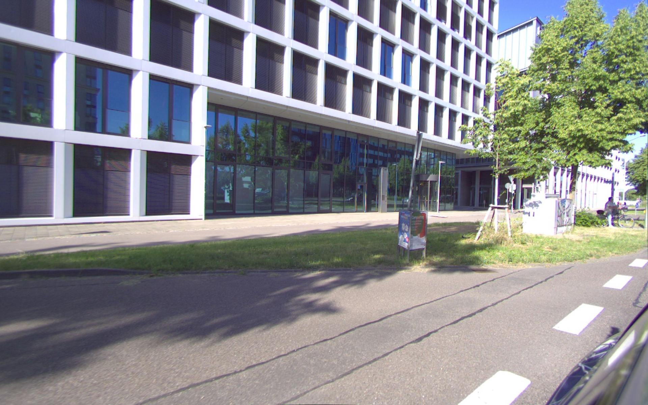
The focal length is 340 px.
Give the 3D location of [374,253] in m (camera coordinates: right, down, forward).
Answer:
(1.44, 1.39, 8.80)

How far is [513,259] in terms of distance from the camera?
797 centimetres

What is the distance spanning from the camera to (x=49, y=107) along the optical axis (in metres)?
13.2

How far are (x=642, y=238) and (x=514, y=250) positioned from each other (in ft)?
20.3

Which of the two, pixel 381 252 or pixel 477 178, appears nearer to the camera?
pixel 381 252

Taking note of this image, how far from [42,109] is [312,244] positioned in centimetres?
1193

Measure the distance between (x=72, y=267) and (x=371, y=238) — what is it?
870 centimetres

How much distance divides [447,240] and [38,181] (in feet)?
50.2

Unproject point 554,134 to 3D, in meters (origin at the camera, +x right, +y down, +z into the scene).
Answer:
(12.85, -3.39, 18.36)

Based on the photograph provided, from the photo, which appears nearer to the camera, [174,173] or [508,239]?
[508,239]

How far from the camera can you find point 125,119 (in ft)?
49.0

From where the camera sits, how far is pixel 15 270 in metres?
6.17

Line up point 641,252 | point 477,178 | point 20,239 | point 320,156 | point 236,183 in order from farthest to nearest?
point 477,178 > point 320,156 > point 236,183 > point 20,239 > point 641,252

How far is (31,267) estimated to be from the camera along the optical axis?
6.30 m

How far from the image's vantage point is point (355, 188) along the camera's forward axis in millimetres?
27476

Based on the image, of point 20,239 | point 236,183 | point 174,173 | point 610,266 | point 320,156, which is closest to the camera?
point 610,266

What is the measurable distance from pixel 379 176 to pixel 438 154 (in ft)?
34.8

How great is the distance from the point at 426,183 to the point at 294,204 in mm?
15851

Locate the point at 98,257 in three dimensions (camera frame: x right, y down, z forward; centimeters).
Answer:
(-490, 125, 741)

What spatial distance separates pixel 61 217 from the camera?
13.3m

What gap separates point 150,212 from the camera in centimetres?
1566

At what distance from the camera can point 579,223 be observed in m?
16.5

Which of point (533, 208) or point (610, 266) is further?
point (533, 208)
